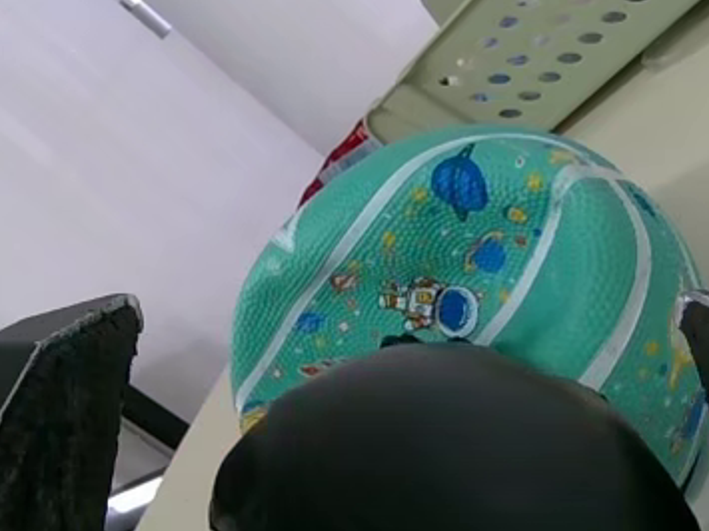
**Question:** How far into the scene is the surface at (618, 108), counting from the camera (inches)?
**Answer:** 18.9 in

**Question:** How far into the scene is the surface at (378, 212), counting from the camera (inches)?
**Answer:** 9.7 in

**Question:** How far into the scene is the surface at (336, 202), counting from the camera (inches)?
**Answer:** 10.1 in

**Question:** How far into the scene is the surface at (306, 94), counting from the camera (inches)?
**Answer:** 41.0 in

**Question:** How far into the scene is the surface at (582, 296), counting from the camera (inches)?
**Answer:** 8.2 in

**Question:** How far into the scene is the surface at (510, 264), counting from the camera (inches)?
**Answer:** 9.3 in

